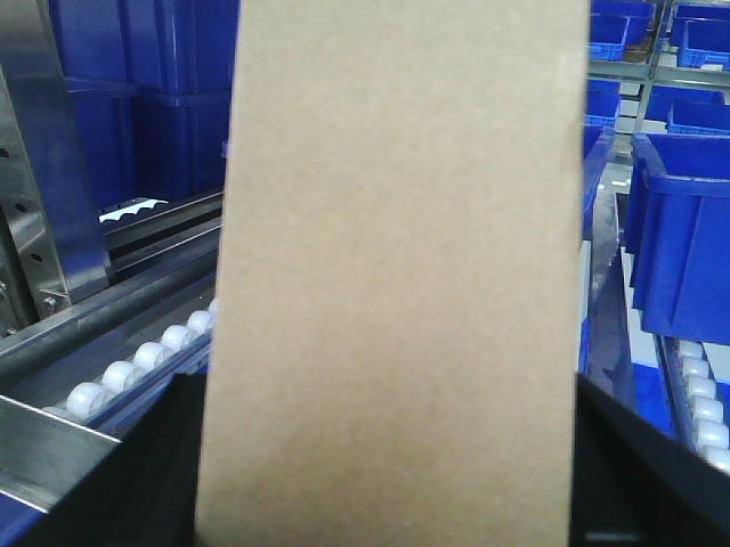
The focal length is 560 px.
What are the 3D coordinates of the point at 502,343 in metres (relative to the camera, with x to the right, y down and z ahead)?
(0.020, 0.013, 0.082)

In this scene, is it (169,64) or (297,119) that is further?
(169,64)

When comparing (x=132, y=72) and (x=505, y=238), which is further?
(x=132, y=72)

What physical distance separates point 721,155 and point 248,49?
31.95 inches

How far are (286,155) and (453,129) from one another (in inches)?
0.97

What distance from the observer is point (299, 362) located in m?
0.084

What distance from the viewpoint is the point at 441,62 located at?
8.3 centimetres

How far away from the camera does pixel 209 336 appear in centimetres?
55.5

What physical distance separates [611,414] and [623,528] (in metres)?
0.019

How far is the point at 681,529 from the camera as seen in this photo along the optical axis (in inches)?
2.73

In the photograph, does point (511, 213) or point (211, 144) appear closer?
point (511, 213)

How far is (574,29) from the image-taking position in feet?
0.266

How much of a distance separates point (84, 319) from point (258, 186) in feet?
1.685

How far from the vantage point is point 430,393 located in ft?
0.272

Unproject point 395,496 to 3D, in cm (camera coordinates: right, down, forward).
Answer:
(0.5, 3.5, 8.2)

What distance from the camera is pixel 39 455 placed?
1.327ft

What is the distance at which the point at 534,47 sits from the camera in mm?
82

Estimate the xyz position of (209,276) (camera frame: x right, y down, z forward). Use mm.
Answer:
(-184, 27, 682)

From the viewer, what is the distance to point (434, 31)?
0.083m

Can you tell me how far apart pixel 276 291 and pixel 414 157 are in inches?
1.12

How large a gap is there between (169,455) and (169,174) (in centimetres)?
85.7
